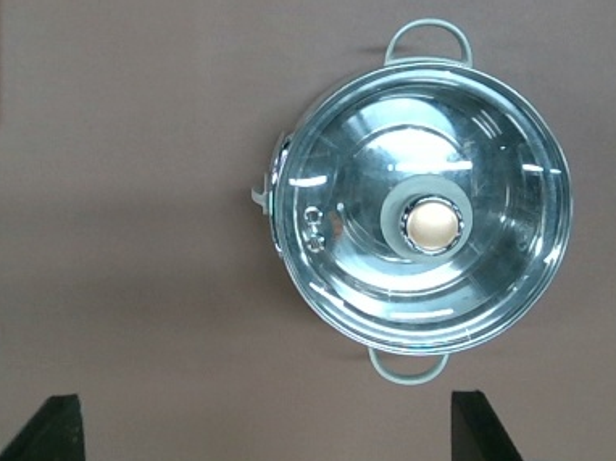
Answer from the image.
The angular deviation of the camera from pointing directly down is 11 degrees.
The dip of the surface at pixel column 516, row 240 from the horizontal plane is 58 degrees.
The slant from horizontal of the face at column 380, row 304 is 74 degrees.
